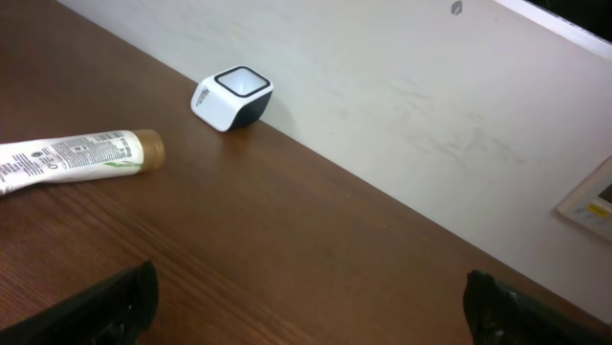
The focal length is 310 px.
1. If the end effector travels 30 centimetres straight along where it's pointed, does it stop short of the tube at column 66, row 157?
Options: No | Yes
No
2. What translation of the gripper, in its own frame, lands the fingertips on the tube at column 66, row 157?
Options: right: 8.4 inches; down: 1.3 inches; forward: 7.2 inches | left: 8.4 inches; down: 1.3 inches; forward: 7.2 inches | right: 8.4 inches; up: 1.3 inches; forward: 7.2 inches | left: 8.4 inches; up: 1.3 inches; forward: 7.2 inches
left: 8.4 inches; down: 1.3 inches; forward: 7.2 inches
